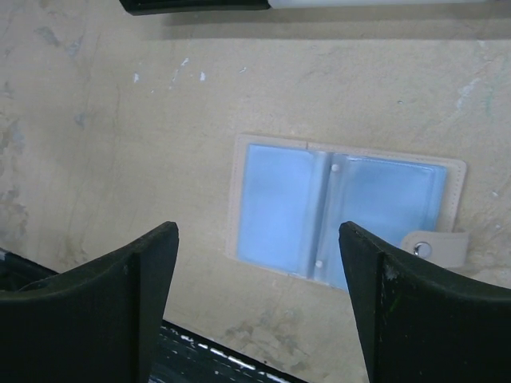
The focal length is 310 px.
Relative to the jaws, the side-to-side position of the card holder at (x=295, y=189) is 2.7 cm to the right.
In the gripper's forward direction, the gap from the tips to the card holder at (x=295, y=189) measures 7.0 cm.
